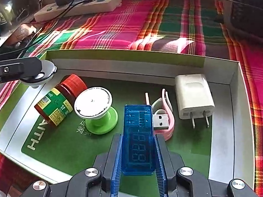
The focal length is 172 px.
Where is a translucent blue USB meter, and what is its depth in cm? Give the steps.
Location: (139, 138)
Endpoints: (138, 104), (138, 175)
Size in the image = 175 - 104 = 71 px
Physical size ≈ 5.3 cm
Distance = focal length · physical size / size in the image = 172 · 5.3 / 71 = 12.8 cm
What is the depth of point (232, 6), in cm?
21.2
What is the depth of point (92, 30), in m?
0.302
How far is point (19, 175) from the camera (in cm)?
13.7
